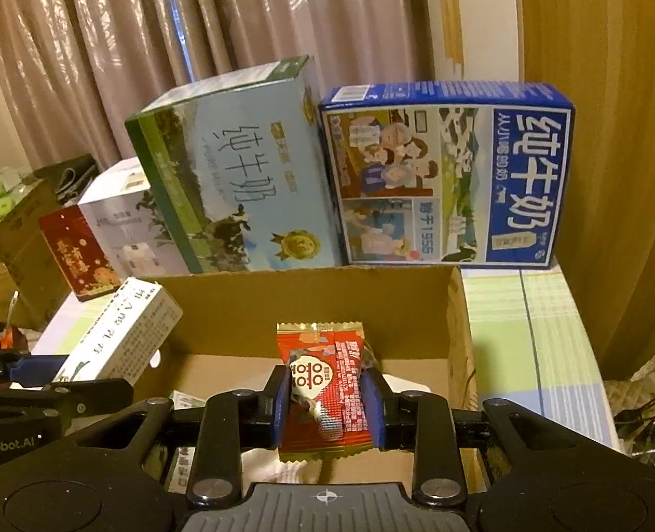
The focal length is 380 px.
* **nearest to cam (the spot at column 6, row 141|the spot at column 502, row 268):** spot at column 502, row 268
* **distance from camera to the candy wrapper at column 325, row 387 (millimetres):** 138
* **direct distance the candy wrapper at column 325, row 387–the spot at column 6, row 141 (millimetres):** 2154
